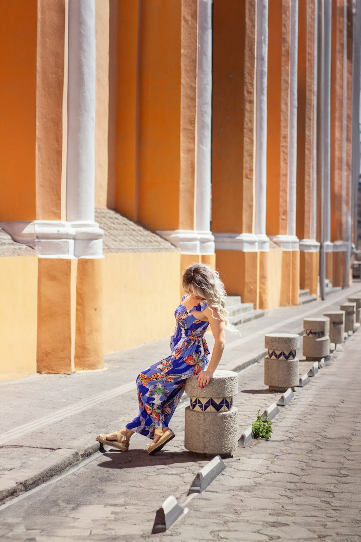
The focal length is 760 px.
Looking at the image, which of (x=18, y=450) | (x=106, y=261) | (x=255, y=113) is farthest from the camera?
(x=255, y=113)

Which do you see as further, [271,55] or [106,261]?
[271,55]

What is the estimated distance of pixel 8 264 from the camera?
360 inches

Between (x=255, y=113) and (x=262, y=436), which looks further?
(x=255, y=113)

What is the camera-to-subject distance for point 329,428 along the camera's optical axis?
744cm

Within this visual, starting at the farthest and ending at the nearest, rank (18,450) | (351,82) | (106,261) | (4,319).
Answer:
1. (351,82)
2. (106,261)
3. (4,319)
4. (18,450)

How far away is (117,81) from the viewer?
15.3 m

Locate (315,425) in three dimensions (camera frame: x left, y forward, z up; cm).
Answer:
(-135, 757, -154)

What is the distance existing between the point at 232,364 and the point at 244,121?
9631 mm

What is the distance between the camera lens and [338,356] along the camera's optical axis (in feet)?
43.4

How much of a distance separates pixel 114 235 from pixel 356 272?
1330 inches

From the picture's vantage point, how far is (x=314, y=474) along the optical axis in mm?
5781

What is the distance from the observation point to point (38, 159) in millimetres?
9930

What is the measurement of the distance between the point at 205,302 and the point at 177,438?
154cm

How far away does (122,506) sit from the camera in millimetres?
4984

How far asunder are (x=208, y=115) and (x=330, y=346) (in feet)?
17.6

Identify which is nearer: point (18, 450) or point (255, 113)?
point (18, 450)

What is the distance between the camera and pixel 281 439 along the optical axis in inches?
272

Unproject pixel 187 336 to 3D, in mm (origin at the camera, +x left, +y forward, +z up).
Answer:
(-58, 6277, -546)

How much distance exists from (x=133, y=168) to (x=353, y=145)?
26.4 meters

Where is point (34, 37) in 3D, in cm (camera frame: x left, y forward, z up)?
(190, 985, 303)

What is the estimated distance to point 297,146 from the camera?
2644 cm

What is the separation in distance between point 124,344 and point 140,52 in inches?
249
